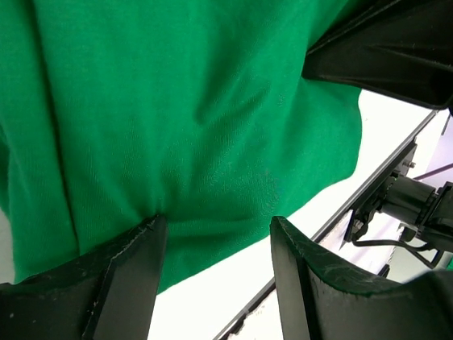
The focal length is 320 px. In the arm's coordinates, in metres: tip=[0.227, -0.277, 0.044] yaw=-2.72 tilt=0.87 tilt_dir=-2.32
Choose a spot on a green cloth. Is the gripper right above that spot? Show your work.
Green cloth: at (130, 106)
Where the gripper would land: (202, 213)
Error right in the picture: about -0.026 m
Error up in the picture: about 0.060 m
Picture right, in the arm's axes = (cos(yaw), sin(yaw)) = (cos(-2.72), sin(-2.72)) = (-0.912, -0.409)
Picture up, in the arm's axes = (-sin(yaw), cos(yaw)) = (0.409, -0.912)
Move = error right * picture right + error up * picture up = -0.026 * (-0.912, -0.409) + 0.060 * (0.409, -0.912) = (0.048, -0.044) m
New position = tip + move = (0.227, -0.277) + (0.048, -0.044) = (0.275, -0.321) m
Distance to move = sqrt(0.048^2 + (-0.044)^2) = 0.065 m
Lined up (within 0.02 m)? 0.065 >= 0.02, so no
